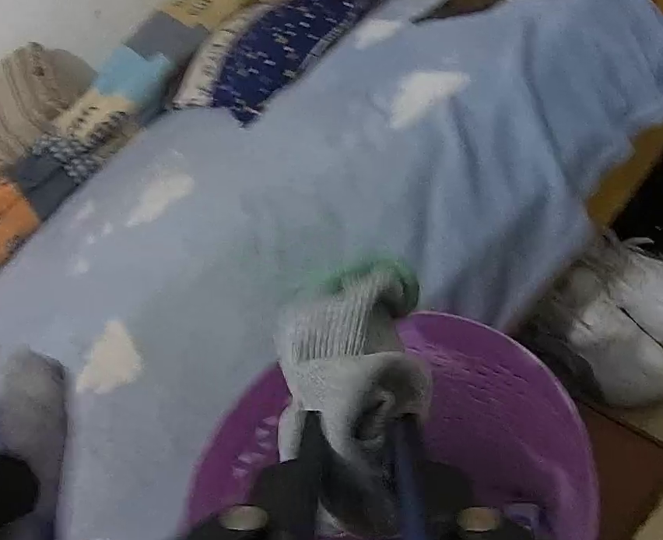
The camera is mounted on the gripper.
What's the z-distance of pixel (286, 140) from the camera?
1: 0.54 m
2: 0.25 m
1
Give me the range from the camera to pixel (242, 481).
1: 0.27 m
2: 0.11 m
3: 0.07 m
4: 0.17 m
1
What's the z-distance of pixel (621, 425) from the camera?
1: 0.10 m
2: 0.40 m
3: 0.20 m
2
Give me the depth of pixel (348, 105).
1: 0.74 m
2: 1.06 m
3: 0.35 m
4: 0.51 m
4
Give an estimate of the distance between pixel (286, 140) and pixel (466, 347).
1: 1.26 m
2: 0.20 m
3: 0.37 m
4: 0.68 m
3
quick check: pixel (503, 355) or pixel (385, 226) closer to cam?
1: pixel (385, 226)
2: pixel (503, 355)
2
